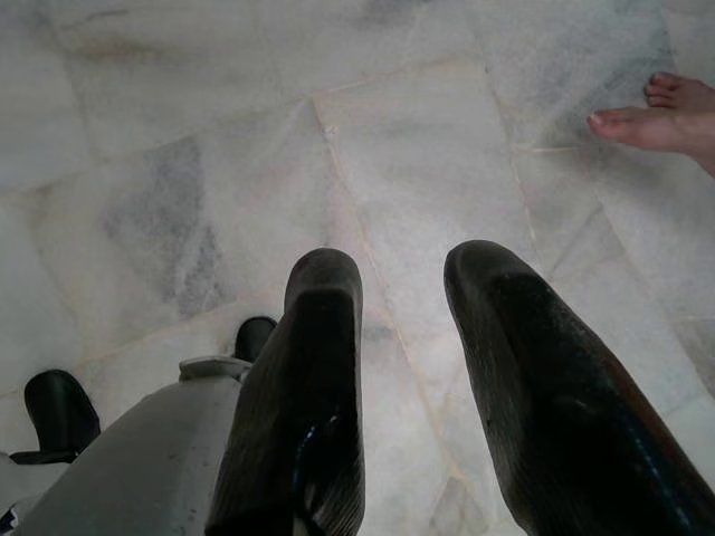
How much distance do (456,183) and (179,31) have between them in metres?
0.45

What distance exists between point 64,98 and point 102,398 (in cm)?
41.2

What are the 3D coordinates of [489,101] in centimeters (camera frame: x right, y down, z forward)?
(20.1, -24.6, 69.3)

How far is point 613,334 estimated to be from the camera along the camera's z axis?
70.8 cm

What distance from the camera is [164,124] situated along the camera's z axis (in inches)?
24.77

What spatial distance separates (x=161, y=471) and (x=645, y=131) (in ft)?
2.19

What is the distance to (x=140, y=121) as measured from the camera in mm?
625

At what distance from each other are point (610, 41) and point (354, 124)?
43.8 centimetres

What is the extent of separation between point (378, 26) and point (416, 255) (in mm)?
345

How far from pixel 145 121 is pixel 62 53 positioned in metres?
0.14

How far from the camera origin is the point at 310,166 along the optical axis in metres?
0.66

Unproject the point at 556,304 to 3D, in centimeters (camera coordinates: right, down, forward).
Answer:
(3.0, 0.7, 6.8)

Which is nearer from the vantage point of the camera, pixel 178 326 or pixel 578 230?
pixel 178 326

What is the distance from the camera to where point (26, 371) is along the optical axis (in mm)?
603

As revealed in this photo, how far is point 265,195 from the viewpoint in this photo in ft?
2.12

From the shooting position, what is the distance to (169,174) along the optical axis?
62.9cm

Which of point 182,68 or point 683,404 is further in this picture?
point 683,404

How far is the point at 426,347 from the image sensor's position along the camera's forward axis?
2.188ft

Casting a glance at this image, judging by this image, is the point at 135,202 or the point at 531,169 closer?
the point at 135,202

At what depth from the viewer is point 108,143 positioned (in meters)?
0.62

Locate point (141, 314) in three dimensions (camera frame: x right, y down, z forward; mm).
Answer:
(-301, 74, 625)
